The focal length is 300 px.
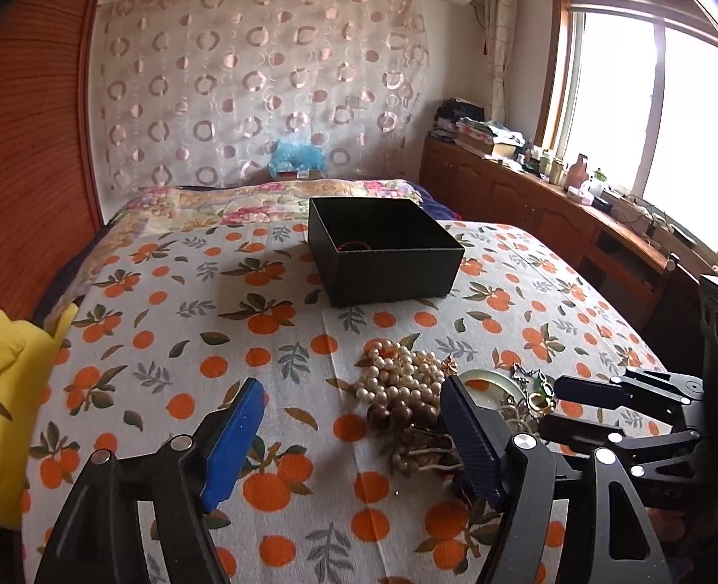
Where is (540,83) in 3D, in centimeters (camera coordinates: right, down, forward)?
(122.7, -142.0, 141.5)

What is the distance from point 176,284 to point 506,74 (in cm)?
245.3

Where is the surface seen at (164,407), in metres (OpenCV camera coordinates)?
(-0.133, 0.078, 0.166)

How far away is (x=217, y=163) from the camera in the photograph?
1.77m

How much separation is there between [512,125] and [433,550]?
238.3 cm

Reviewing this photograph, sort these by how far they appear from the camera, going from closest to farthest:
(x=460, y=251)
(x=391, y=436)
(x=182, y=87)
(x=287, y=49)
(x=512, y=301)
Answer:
(x=391, y=436), (x=460, y=251), (x=512, y=301), (x=182, y=87), (x=287, y=49)

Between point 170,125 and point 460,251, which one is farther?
point 170,125

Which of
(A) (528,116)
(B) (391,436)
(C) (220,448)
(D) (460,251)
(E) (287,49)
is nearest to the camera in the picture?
(C) (220,448)

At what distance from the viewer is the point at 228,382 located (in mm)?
194

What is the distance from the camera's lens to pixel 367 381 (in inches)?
8.04

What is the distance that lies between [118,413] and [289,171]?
1.91m

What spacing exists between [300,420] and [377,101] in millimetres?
2197

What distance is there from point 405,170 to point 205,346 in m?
2.30

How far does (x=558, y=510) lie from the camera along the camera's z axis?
13.1cm

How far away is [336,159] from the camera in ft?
6.69

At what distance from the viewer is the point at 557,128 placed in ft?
4.98

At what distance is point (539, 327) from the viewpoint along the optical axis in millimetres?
290

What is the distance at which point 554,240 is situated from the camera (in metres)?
1.27

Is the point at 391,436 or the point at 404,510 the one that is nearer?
the point at 404,510

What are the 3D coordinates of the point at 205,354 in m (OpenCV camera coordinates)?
(-0.118, 0.047, 0.211)

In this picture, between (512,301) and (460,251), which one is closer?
(460,251)

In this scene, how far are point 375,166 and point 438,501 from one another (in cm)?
225.8

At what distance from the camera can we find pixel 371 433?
0.588ft
